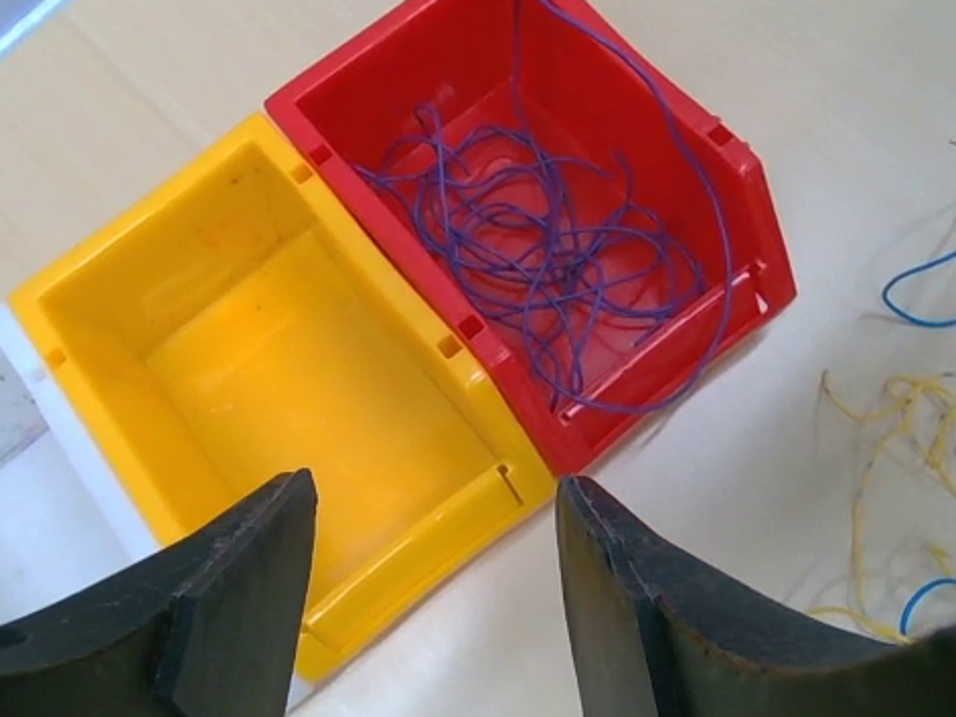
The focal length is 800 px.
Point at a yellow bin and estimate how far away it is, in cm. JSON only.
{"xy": [229, 335], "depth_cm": 36.2}
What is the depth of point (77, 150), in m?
0.397
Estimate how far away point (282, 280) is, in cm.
36.5
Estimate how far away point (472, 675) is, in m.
0.319
